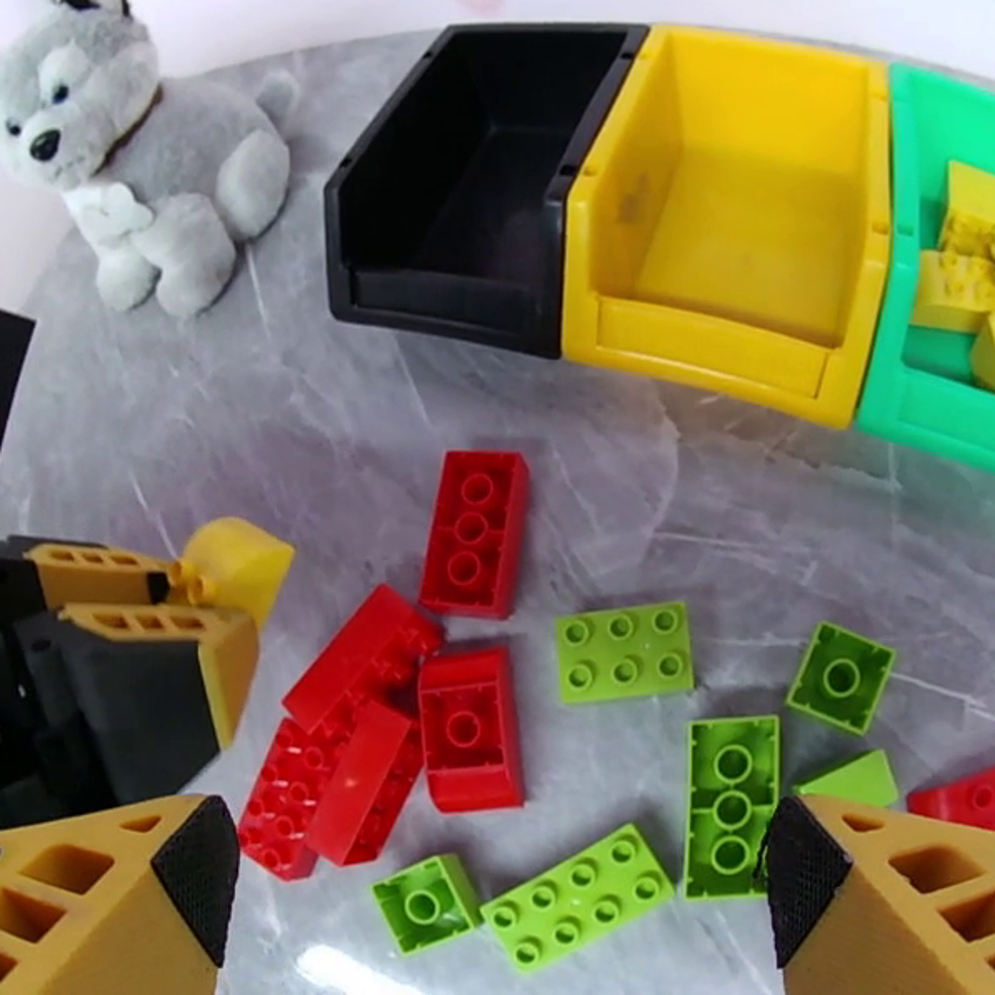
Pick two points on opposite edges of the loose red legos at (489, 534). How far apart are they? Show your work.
Real size ≈ 3.6 cm
Opposite edges: (432, 525), (522, 540)
Size in the image = √((522 − 432)² + (540 − 525)²) = 91 px
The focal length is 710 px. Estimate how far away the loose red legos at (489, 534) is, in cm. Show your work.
Depth = focal length × real size / size in the image = 710 × 3.6 / 91 = 28.1 cm
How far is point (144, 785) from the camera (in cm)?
15.1
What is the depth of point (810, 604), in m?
0.246
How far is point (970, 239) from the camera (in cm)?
25.8
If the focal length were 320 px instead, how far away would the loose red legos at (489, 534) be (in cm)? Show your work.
Depth = focal length × real size / size in the image = 320 × 3.6 / 91 = 12.7 cm
